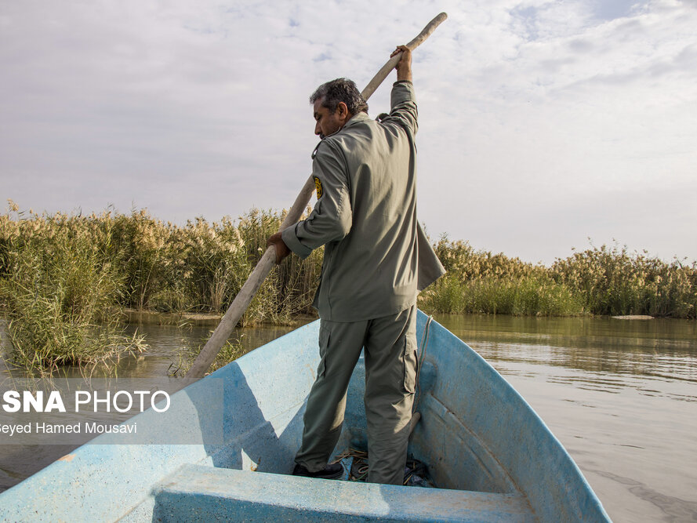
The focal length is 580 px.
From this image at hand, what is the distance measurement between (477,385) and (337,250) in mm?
932

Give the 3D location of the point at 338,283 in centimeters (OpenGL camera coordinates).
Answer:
(-4, -9, -242)

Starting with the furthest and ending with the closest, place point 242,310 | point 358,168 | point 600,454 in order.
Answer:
1. point 600,454
2. point 242,310
3. point 358,168

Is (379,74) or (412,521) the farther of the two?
(379,74)

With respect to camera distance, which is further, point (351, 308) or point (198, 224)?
point (198, 224)

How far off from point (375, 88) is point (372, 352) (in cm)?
156

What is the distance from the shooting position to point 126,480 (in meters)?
1.79

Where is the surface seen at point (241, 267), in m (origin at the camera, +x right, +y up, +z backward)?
(-1.39, -0.08, -7.47)

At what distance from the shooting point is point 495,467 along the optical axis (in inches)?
92.2

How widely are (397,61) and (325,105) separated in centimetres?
78

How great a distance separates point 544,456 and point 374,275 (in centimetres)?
93

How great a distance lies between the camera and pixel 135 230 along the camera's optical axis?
7.81 meters

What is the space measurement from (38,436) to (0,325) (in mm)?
3843

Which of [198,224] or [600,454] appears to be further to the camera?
[198,224]

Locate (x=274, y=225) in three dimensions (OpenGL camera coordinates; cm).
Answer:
(-112, 54, -869)

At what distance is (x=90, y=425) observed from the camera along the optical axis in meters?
3.73

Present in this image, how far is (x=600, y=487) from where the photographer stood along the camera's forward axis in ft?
10.4

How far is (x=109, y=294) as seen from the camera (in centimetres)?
622

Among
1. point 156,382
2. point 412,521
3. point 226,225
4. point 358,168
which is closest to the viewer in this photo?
point 412,521

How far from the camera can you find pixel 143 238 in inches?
296

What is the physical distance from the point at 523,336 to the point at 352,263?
309 inches

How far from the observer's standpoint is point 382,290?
7.81 ft

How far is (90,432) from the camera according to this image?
3610 millimetres
